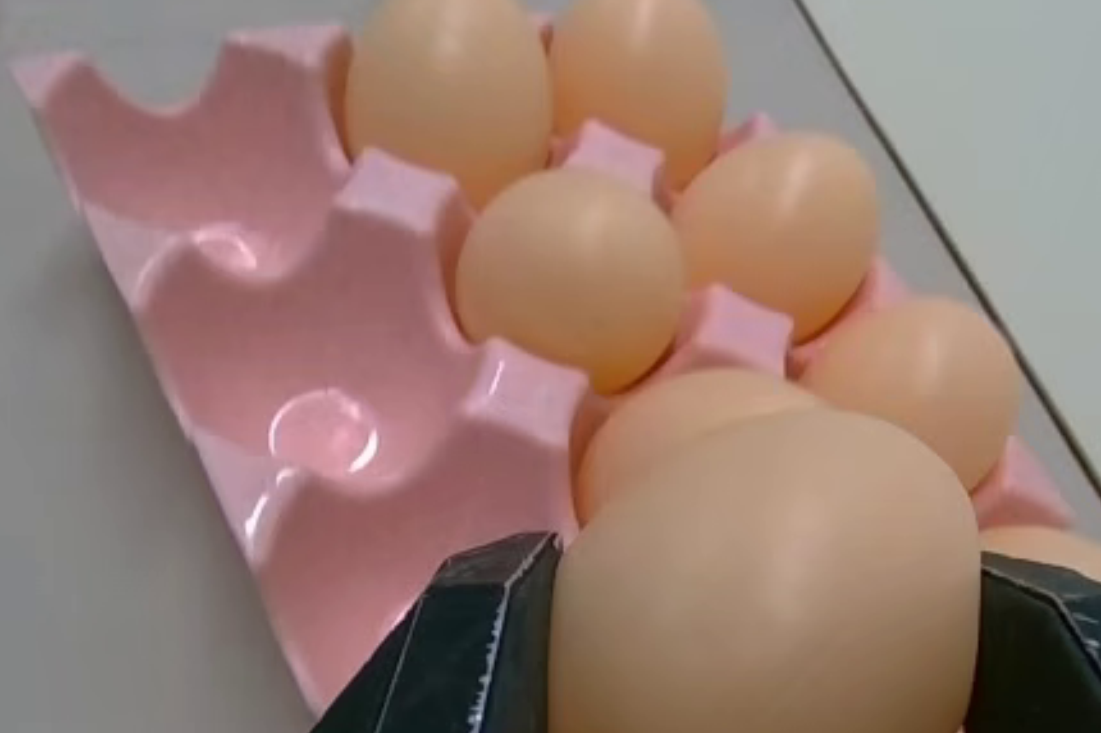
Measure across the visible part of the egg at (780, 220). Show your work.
Physical size ~ 3.7 cm
Edges: (700, 177), (867, 267)
Size in the image = sqrt((867 - 700)**2 + (267 - 177)**2) = 190 px
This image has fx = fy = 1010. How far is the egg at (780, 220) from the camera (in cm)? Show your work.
Depth = focal length * physical size / size in the image = 1010 * 3.7 / 190 = 19.7 cm
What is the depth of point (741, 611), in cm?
8.4
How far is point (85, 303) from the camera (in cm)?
18.0
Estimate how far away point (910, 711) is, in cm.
8.6
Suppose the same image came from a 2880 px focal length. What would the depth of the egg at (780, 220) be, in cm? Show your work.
Depth = focal length * physical size / size in the image = 2880 * 3.7 / 190 = 56.1 cm
